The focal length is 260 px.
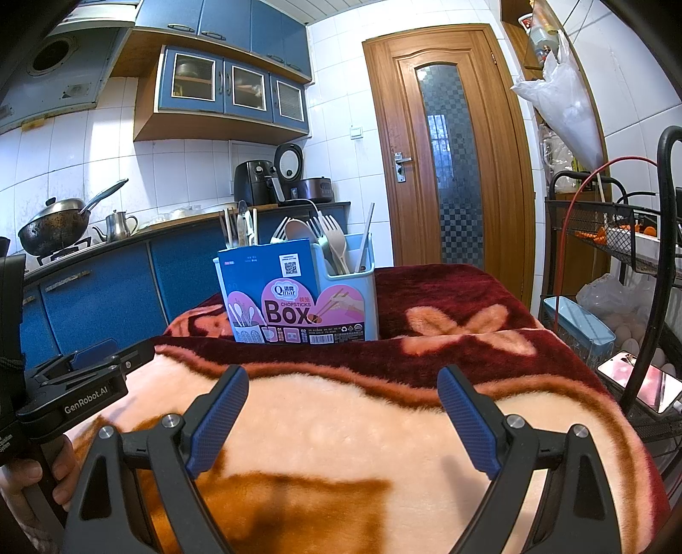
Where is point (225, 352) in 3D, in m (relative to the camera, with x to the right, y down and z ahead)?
(-0.138, 0.067, 0.284)

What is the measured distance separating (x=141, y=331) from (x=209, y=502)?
28.48 inches

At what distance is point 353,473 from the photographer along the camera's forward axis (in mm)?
127

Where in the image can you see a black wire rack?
(618, 238)

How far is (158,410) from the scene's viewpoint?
0.186 m

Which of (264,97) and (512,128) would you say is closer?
(512,128)

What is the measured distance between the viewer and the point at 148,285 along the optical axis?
2.048 feet

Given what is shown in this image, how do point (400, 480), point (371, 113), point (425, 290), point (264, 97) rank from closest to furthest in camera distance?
point (400, 480) < point (425, 290) < point (264, 97) < point (371, 113)

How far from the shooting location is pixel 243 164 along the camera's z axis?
118.7 cm

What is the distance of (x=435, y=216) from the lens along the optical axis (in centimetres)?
137.4

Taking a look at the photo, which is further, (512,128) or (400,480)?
(512,128)

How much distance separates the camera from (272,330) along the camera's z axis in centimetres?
29.4

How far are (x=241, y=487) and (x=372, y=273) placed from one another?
22.8 cm

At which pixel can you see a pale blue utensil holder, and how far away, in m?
[354,294], 0.271 m

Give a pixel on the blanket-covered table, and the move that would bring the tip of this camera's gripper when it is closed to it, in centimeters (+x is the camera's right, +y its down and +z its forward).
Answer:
(341,426), offset (-0.2, 5.5, 3.8)

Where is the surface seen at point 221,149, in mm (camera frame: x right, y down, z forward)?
(-732, -885, 1282)

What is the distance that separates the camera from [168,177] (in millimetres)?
1033

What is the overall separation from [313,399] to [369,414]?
0.161ft

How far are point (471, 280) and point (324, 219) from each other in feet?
0.903

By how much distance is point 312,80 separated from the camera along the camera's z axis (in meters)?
1.375
